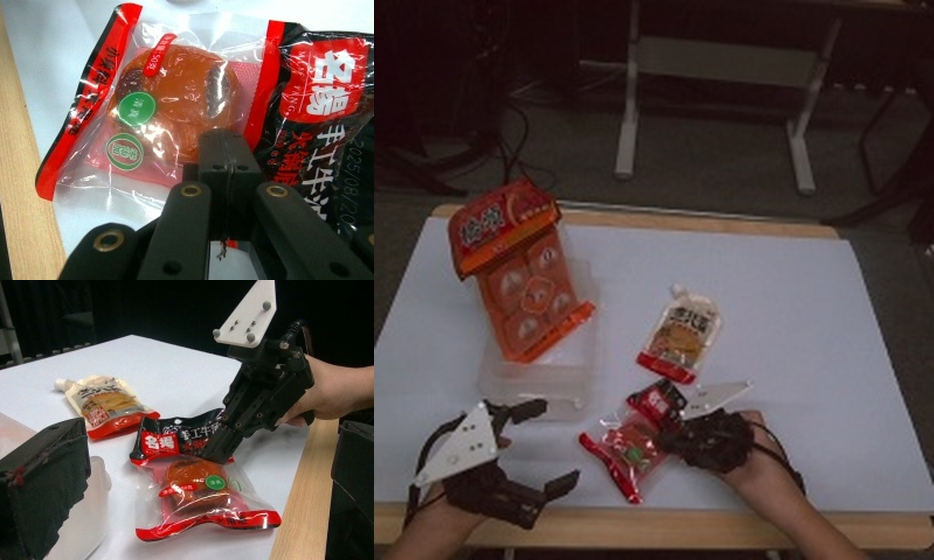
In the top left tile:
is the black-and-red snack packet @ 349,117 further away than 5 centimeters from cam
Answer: yes
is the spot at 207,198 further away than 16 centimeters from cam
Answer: no
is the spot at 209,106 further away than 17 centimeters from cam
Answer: no
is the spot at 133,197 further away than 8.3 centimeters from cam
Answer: yes
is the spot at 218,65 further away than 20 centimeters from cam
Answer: no
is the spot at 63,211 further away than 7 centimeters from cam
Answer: yes
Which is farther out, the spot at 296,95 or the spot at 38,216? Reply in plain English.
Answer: The spot at 38,216, by depth.
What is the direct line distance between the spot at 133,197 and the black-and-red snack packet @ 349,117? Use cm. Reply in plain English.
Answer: Best guess: 10.2 centimeters.
